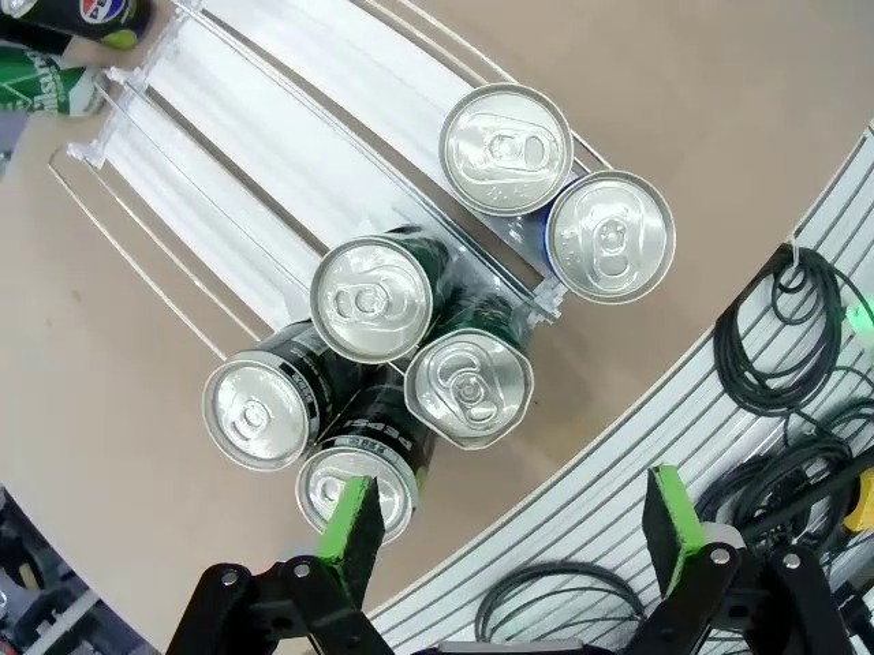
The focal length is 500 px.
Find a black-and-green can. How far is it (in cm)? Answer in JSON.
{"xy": [469, 388], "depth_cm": 19.8}
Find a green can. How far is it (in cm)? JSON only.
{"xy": [41, 82], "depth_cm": 25.3}
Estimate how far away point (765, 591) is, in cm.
7.8
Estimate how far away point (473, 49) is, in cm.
29.3
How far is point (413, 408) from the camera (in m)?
0.202
